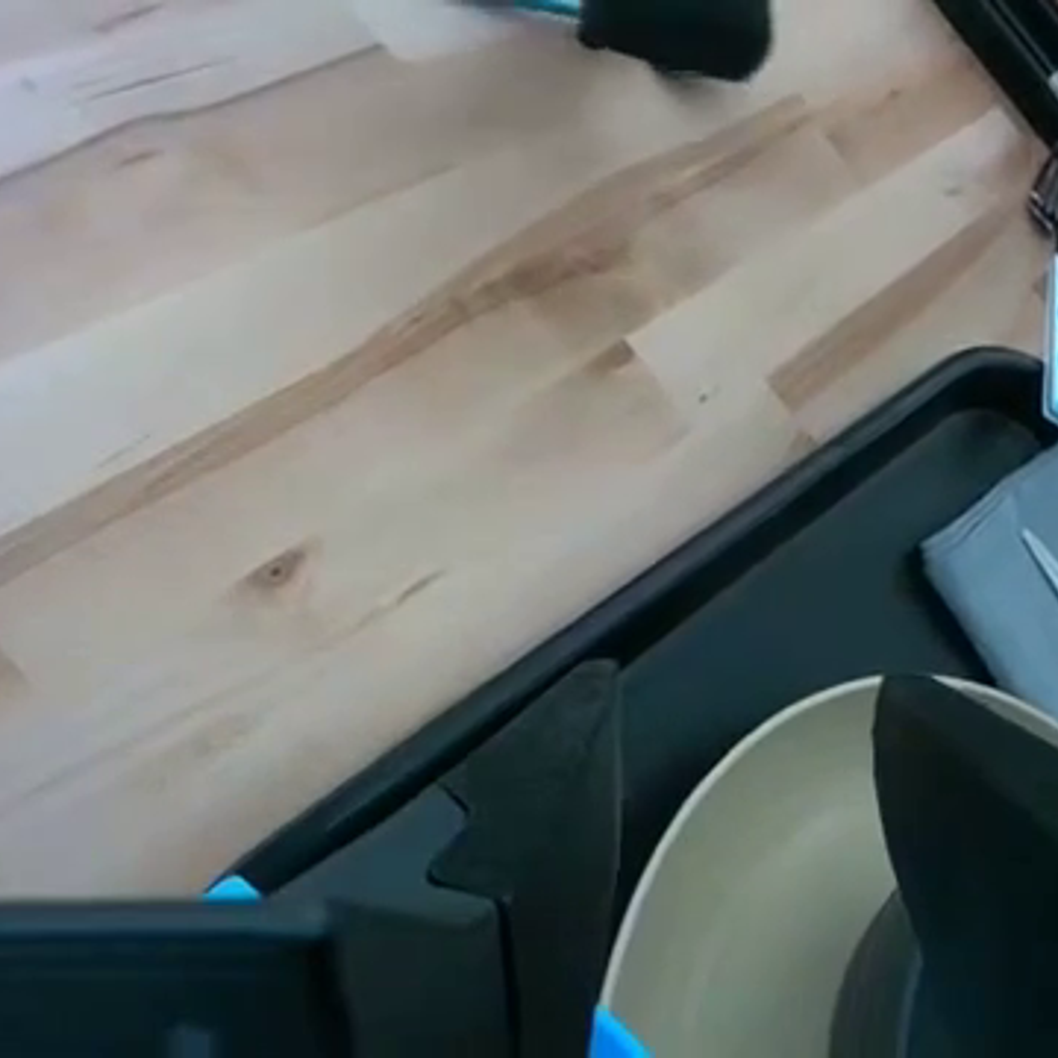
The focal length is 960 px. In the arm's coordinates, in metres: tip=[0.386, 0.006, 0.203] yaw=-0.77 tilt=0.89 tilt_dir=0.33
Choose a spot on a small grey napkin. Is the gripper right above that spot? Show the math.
Small grey napkin: pixel (1056, 498)
Going straight down, the gripper lands at: (351, 865)
Gap right in the picture ≈ 0.285 m
Gap up in the picture ≈ 0.169 m
Picture right, in the arm's axes = (cos(yaw), sin(yaw)) = (cos(-0.77), sin(-0.77)) = (0.718, -0.696)
Picture up, in the arm's axes = (-sin(yaw), cos(yaw)) = (0.696, 0.718)
Move = gap right × picture right + gap up × picture up = 0.285 × (0.718, -0.696) + 0.169 × (0.696, 0.718) = (0.322, -0.077) m
Goal = tip + move = (0.386, 0.006) + (0.322, -0.077) = (0.708, -0.071) m
Distance to move = √(0.322² + (-0.077)²) = 0.331 m
Lined up (within 0.02 m)? 0.331 ≥ 0.02, so no
